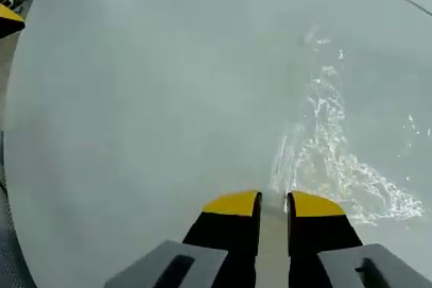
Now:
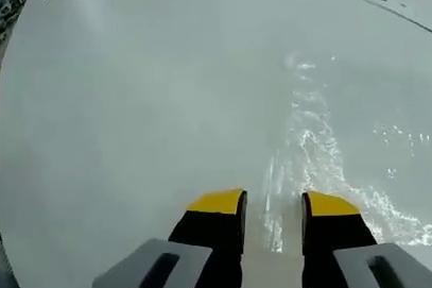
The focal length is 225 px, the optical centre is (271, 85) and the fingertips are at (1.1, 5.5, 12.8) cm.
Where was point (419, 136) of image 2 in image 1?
[427, 130]
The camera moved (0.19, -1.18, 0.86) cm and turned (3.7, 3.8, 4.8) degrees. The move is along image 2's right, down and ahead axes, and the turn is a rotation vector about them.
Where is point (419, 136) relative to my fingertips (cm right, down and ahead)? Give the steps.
Match in image 1: (427, 130)
Lens distortion: too large to triangulate
Depth ≈ 15.9 cm
Right of the camera ≈ 12.7 cm
Down from the camera ≈ 4.4 cm
Offset = (right, down, depth) - fingertips = (12.7, 4.4, 15.9) - (1.1, 5.5, 12.8) = (11.6, -1.1, 3.1) cm
Between the fingers? no
